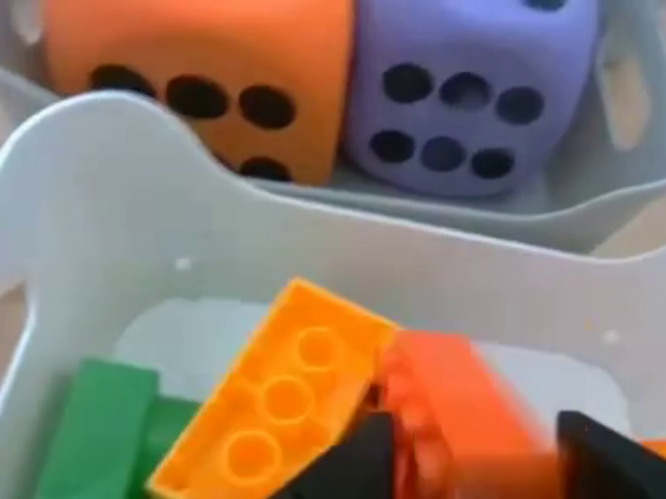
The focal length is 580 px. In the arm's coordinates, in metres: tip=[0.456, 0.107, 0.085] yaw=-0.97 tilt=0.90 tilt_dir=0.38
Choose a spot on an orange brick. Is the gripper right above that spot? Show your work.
Orange brick: pixel (456, 476)
Spot straight below the gripper: (471, 430)
Offset right in the picture ~ -0.007 m
Offset up in the picture ~ -0.012 m
Picture right, in the arm's axes = (cos(yaw), sin(yaw)) = (cos(-0.97), sin(-0.97)) = (0.565, -0.825)
Picture up, in the arm's axes = (-sin(yaw), cos(yaw)) = (0.825, 0.565)
Move = offset right * picture right + offset up * picture up = -0.007 * (0.565, -0.825) + (-0.012) * (0.825, 0.565) = (-0.014, -0.001) m
Target = tip + move = (0.456, 0.107) + (-0.014, -0.001) = (0.442, 0.106) m
Length of the move = sqrt((-0.014)**2 + (-0.001)**2) = 0.014 m
Lined up (within 0.02 m)? 0.014 < 0.02, so yes
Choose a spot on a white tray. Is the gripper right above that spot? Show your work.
White tray: pixel (108, 198)
Spot straight below the gripper: (471, 430)
Offset right in the picture ~ -0.082 m
Offset up in the picture ~ 0.060 m
Picture right, in the arm's axes = (cos(yaw), sin(yaw)) = (cos(-0.97), sin(-0.97)) = (0.565, -0.825)
Picture up, in the arm's axes = (-sin(yaw), cos(yaw)) = (0.825, 0.565)
Move = offset right * picture right + offset up * picture up = -0.082 * (0.565, -0.825) + 0.060 * (0.825, 0.565) = (0.003, 0.102) m
Target = tip + move = (0.456, 0.107) + (0.003, 0.102) = (0.459, 0.209) m
Length of the move = sqrt(0.003**2 + 0.102**2) = 0.102 m
Lined up (within 0.02 m)? 0.102 >= 0.02, so no
